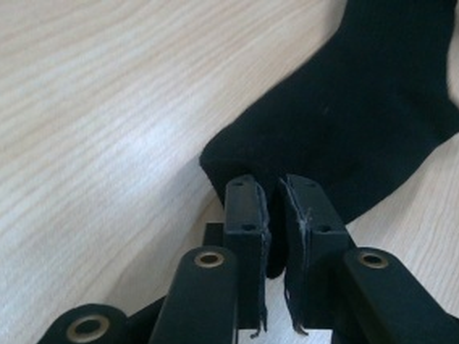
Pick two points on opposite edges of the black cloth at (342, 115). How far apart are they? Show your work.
Physical size ~ 8.5 cm
Edge pixels: (300, 68), (401, 183)
Size in the image = sqrt((401 - 300)**2 + (183 - 68)**2) = 153 px
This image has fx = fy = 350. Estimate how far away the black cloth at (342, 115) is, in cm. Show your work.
Distance = focal length * physical size / size in the image = 350 * 8.5 / 153 = 19.4 cm
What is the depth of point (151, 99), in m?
0.162
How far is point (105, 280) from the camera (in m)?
0.117
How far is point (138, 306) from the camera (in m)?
0.115
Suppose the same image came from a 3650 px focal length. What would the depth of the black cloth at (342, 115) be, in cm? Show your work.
Distance = focal length * physical size / size in the image = 3650 * 8.5 / 153 = 202.8 cm
